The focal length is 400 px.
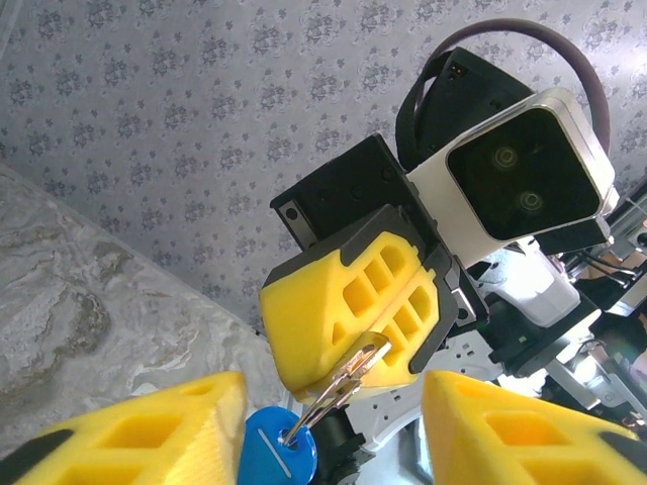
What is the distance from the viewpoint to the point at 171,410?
2.77 inches

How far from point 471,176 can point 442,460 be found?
0.356ft

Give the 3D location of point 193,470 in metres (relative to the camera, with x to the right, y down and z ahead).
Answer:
(-0.021, 0.035, 0.061)

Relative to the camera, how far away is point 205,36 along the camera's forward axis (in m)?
0.631

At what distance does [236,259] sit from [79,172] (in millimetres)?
328

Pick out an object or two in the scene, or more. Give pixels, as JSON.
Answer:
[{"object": "keys", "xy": [278, 453]}]

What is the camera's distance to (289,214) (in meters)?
0.187

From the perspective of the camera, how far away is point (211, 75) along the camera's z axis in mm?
654

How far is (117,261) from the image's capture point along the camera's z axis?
66.1cm

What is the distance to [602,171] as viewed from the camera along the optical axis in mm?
135

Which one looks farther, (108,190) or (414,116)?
(108,190)

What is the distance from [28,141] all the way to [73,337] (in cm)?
42.2

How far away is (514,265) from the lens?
13.50 inches

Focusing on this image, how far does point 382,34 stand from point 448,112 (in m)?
0.487

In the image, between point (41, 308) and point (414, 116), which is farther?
point (41, 308)

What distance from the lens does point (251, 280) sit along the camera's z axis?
801 mm

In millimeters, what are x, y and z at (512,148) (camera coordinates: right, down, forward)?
(65, -34, 140)

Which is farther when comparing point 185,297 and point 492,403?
point 185,297
